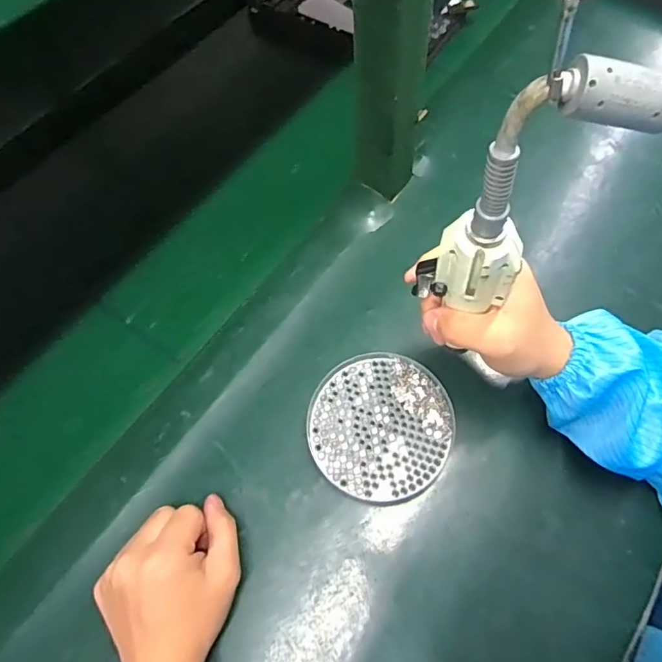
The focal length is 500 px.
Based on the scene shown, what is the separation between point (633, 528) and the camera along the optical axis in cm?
36.7

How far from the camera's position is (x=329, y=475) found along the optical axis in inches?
15.37

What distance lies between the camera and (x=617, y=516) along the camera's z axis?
371mm

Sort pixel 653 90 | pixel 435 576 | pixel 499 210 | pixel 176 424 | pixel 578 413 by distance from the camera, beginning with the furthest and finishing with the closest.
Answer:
pixel 176 424
pixel 435 576
pixel 578 413
pixel 499 210
pixel 653 90

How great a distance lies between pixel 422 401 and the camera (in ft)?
1.335

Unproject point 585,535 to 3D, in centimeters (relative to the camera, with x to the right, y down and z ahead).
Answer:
(19.1, 15.2, 37.2)

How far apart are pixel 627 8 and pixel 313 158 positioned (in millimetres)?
477

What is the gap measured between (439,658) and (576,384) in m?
0.205

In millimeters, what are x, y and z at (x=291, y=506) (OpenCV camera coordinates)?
(-29, 132, 394)

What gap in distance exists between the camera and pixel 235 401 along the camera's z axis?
1.404 ft

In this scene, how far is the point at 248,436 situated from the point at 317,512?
8.3 centimetres

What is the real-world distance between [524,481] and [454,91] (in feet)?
1.439

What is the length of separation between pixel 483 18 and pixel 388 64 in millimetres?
382

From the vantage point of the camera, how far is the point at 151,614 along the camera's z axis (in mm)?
322

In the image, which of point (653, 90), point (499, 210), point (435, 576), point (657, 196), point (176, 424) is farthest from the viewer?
point (657, 196)

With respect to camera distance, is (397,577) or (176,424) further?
(176,424)

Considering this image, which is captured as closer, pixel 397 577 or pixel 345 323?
pixel 397 577

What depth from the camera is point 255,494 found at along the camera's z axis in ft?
1.317

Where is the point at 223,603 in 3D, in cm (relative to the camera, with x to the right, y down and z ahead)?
(-6.9, 17.6, 34.5)

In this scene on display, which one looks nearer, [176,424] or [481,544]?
[481,544]

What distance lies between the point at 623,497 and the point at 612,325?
0.140m

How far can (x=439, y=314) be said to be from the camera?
0.309 meters

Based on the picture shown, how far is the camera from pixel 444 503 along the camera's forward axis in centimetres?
38.3
